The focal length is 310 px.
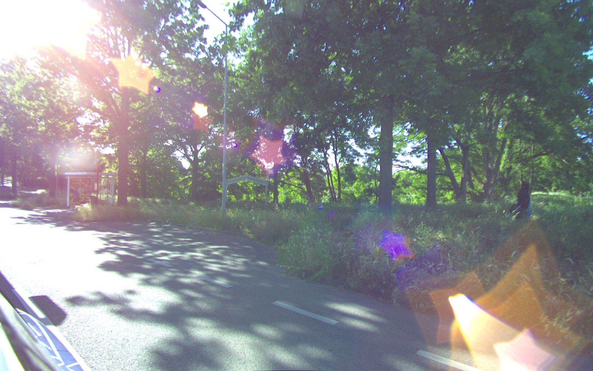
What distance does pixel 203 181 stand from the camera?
2888 cm

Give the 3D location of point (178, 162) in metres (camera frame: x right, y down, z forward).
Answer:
(-13.10, -2.51, 35.55)

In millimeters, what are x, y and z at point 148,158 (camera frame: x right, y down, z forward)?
(-16506, -2899, 35387)

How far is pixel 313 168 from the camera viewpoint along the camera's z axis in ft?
71.6

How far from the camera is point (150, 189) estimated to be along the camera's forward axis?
34324 mm

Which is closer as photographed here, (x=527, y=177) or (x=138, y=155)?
(x=138, y=155)

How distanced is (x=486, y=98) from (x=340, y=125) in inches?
273

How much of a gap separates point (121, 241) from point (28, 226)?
6396mm

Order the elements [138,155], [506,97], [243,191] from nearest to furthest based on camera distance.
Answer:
[506,97], [243,191], [138,155]

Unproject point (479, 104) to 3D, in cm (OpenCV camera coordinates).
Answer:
(462, -192, 758)

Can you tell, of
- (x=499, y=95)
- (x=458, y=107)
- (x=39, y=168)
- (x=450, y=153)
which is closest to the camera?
(x=499, y=95)

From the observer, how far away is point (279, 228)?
8.85m

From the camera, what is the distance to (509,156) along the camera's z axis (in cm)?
3047

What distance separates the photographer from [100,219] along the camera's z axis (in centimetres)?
1407

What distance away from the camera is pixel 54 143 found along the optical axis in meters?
24.1

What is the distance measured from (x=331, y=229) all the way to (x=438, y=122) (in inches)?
151

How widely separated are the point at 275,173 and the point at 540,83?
66.7ft

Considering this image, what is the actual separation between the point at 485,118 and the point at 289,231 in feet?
17.5

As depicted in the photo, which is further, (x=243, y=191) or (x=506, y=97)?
(x=243, y=191)

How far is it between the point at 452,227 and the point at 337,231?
263cm

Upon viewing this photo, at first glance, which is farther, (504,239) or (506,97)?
(506,97)

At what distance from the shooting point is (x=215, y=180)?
29.8m

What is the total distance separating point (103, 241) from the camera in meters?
9.15
